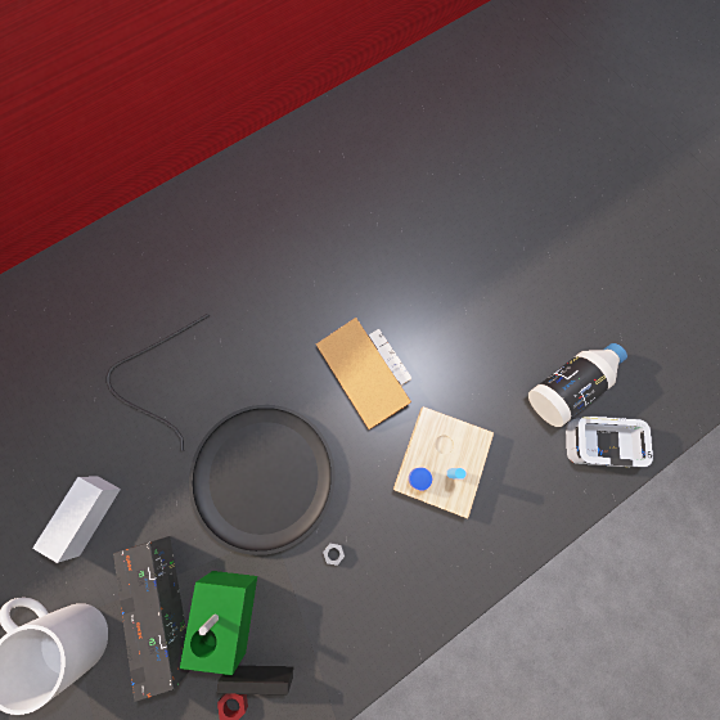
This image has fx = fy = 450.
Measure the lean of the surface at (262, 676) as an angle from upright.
~2°.
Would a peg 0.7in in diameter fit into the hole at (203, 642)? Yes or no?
Yes.
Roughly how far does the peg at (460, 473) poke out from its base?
~2.2in.
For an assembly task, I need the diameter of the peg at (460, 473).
~0.5in.
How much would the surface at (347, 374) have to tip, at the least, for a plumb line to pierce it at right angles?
~12°.
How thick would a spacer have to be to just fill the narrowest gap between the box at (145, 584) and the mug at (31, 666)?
~2.0in.
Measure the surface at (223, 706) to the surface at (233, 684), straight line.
~2.0in.
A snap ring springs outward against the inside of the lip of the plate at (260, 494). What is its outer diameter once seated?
~7.7in.
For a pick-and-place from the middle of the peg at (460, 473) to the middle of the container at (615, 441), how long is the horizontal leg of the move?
~9.1in.
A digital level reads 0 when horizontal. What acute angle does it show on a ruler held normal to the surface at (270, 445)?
~90°.
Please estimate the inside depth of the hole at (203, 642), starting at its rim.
~1.5in.
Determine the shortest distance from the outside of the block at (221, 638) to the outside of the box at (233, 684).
~0.6in.
